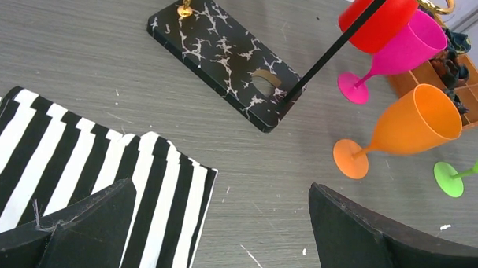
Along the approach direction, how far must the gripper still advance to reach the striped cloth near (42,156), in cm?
13.7
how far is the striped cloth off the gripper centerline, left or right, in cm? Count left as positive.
20.8
